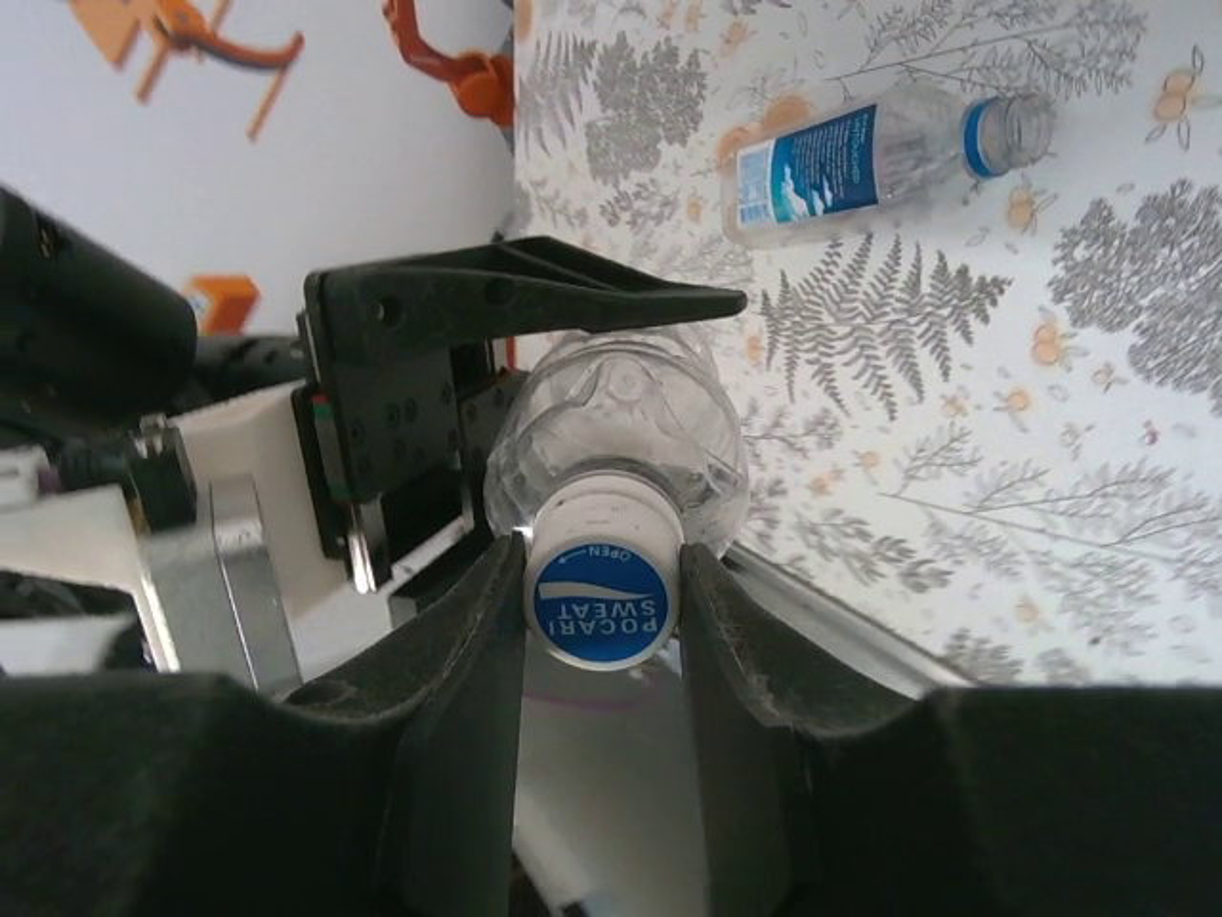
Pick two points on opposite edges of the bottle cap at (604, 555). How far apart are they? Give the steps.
Real size ≈ 3.7 cm
Opposite edges: (596, 669), (610, 475)
Apparent size = √((610 - 596)² + (669 - 475)²) = 195 px
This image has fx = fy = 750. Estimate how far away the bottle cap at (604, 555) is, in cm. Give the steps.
Distance = focal length · real size / apparent size = 750 · 3.7 / 195 = 14.2 cm
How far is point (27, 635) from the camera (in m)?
0.285
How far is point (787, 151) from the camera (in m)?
0.351
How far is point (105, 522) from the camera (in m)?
0.143
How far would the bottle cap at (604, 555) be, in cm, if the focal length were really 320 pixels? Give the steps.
Distance = focal length · real size / apparent size = 320 · 3.7 / 195 = 6.1 cm
